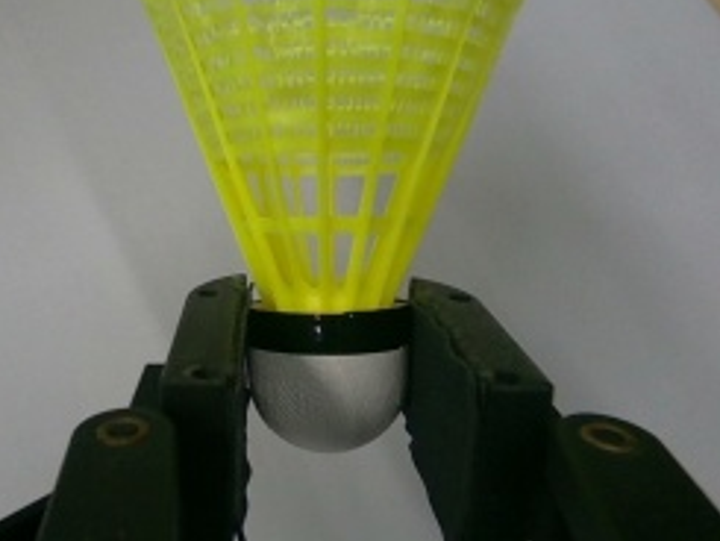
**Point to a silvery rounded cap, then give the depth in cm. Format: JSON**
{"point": [327, 398], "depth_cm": 9.2}

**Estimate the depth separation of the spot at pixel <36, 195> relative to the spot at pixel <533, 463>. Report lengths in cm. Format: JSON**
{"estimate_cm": 9.1}

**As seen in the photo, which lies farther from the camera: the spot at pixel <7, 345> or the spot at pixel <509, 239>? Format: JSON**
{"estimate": "spot at pixel <509, 239>"}

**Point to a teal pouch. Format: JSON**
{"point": null}

